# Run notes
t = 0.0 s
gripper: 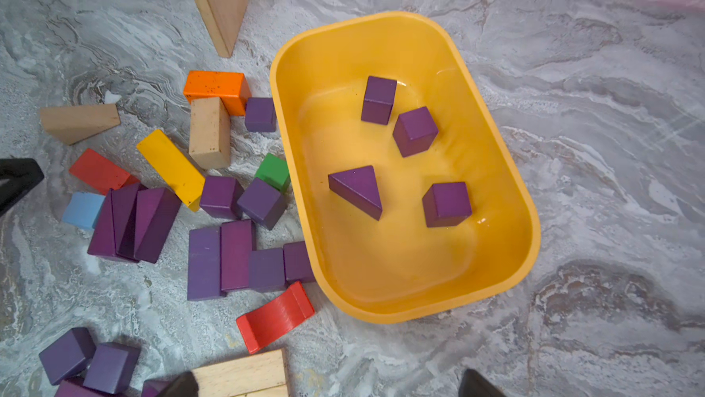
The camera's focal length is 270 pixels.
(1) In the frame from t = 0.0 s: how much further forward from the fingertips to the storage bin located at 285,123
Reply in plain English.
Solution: The along-axis distance from the fingertips to the storage bin located at 285,123 works out to 0.17 m.
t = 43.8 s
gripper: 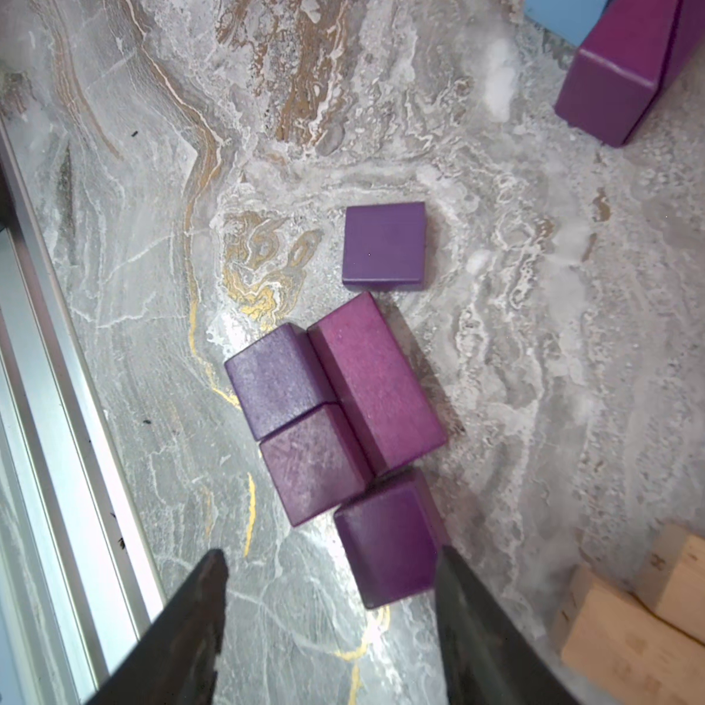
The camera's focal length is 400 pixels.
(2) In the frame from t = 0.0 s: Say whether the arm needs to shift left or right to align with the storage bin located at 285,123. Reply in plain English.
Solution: Horizontally, the storage bin located at 285,123 is offset from the gripper to the left.
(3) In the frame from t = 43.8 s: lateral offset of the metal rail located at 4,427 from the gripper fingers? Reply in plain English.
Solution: Seen from the wrist camera, the metal rail located at 4,427 is offset from the fingertips by 0.18 m left.
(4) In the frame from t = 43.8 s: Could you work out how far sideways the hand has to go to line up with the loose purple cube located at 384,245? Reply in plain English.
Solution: The sideways correction needed to align the end effector with the loose purple cube located at 384,245 is 0.02 m right.
